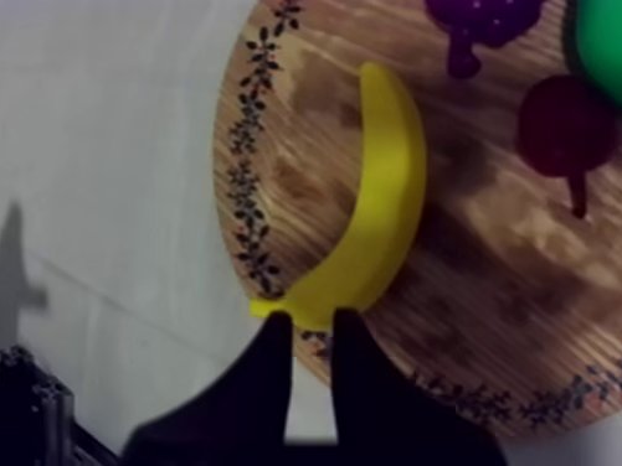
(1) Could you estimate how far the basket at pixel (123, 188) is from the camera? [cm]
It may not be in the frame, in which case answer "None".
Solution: None
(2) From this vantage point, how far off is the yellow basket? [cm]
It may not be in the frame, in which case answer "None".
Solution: None
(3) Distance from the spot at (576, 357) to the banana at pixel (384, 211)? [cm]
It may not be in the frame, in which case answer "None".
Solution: 12.4
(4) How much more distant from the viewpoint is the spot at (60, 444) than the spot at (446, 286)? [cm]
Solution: 13.4
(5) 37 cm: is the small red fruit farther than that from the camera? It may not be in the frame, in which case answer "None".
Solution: no
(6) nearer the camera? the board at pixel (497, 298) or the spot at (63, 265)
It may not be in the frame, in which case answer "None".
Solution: board at pixel (497, 298)
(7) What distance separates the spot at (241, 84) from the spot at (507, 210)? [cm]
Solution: 16.7
